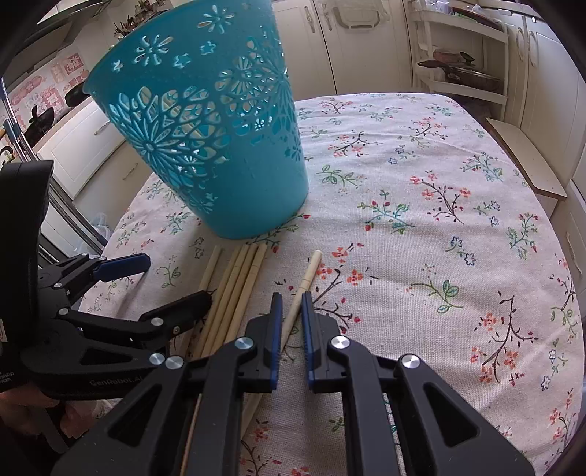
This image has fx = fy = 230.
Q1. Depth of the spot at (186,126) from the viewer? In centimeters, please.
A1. 8.9 centimeters

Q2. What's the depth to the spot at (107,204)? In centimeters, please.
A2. 86.7 centimeters

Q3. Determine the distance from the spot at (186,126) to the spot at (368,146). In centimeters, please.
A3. 17.2 centimeters

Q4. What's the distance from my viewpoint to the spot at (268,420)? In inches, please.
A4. 3.6 inches

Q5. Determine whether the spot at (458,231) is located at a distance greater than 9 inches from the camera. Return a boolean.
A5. false

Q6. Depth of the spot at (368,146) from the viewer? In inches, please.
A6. 7.9 inches

